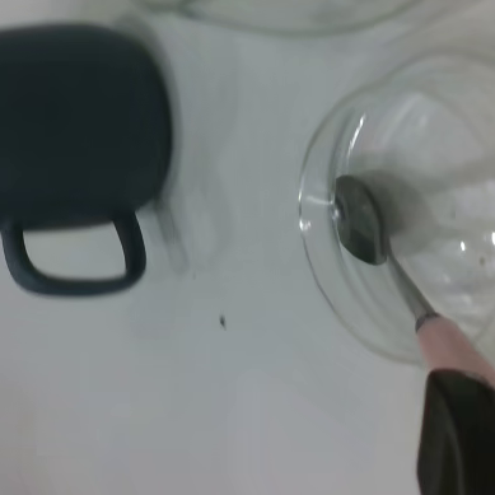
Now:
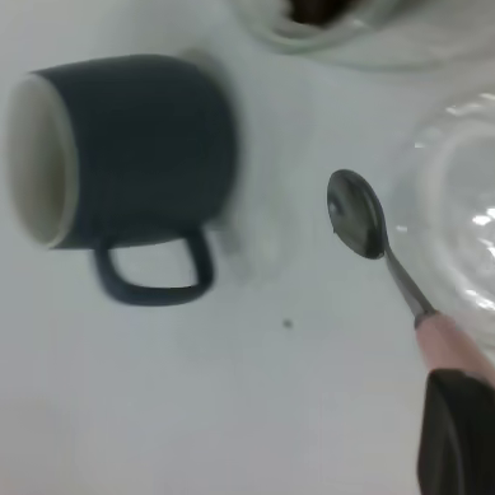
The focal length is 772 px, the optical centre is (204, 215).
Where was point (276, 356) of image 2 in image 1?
[211, 358]
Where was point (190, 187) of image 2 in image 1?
[114, 169]
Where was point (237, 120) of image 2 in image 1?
[174, 94]
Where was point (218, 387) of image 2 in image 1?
[159, 386]
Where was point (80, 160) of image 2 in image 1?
out of view
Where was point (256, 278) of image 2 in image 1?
[192, 270]
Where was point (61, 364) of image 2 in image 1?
[25, 349]
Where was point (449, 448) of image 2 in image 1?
on the gripper
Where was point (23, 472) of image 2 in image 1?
out of view
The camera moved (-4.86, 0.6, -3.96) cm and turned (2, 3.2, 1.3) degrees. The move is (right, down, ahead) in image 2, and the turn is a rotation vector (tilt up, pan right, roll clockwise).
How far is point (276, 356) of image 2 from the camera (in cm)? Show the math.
Match in image 1: (211, 358)
Lens distortion: small
With the camera's turn undone = (211, 358) rotated by (-2, -3.2, -1.3) degrees = (171, 387)
Parallax in x = 171 - 276 = -105 px
Pixels from centre = 171 - 204 = -33 px
Depth = (focal length · move right - pixels from centre · move ahead) / parallax = (772 · (-4.86) - (-33) · (-3.96)) / (-105) = (-3751.92 - 130.68) / (-105) = -3882.6 / (-105) = 37.0 cm
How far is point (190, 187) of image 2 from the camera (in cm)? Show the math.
Match in image 1: (114, 169)
Lens distortion: small
With the camera's turn undone = (114, 169) rotated by (-2, -3.2, -1.3) degrees = (69, 198)
Parallax in x = 69 - 190 = -121 px
Pixels from centre = 69 - 204 = -135 px
Depth = (focal length · move right - pixels from centre · move ahead) / parallax = (772 · (-4.86) - (-135) · (-3.96)) / (-121) = (-3751.92 - 534.6) / (-121) = -4286.52 / (-121) = 35.4 cm
